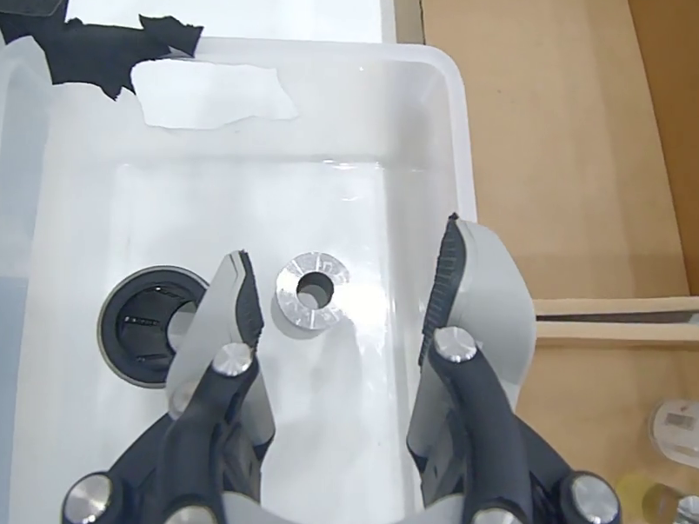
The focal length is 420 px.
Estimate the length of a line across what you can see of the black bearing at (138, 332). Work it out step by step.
Real span ≈ 4.9 cm
Edges: (119, 376), (168, 266)
Span in pixels = √((168 - 119)² + (376 - 266)²) = 120 px
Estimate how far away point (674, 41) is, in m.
0.297
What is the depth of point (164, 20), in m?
0.166
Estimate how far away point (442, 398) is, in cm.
8.2
